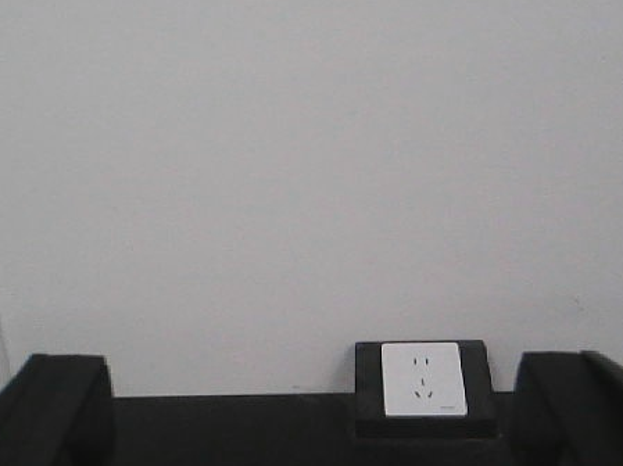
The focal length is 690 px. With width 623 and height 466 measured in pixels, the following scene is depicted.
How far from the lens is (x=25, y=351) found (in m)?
0.84

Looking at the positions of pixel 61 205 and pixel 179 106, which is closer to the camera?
pixel 179 106

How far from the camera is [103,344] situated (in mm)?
831

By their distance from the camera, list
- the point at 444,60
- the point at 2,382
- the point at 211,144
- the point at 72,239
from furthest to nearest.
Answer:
the point at 2,382
the point at 72,239
the point at 211,144
the point at 444,60

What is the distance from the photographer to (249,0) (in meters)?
0.69

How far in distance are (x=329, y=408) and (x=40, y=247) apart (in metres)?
0.38

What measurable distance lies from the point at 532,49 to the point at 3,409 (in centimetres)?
67.3

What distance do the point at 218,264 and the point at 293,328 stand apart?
116mm

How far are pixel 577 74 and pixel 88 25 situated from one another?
50.0 centimetres

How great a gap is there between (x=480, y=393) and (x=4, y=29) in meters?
0.63

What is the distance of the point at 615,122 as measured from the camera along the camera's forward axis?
69.8 centimetres

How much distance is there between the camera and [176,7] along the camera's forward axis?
2.277ft

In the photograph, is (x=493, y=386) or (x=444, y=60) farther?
(x=493, y=386)

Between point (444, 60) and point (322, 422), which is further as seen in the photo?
point (322, 422)

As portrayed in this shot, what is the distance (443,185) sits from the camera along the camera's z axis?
73.3cm

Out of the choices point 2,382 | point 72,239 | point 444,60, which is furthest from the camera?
point 2,382

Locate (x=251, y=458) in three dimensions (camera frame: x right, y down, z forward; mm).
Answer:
(-62, 235, 723)

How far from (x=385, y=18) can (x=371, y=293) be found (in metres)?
0.30

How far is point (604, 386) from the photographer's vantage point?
10.5cm

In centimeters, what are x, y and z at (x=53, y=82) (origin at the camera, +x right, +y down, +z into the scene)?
(-27.4, -16.0, 72.9)

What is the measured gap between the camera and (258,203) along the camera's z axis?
29.79 inches

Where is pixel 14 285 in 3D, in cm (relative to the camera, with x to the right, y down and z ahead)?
(-34.9, 6.1, 81.3)

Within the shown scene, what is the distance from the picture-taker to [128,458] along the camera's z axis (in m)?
0.74
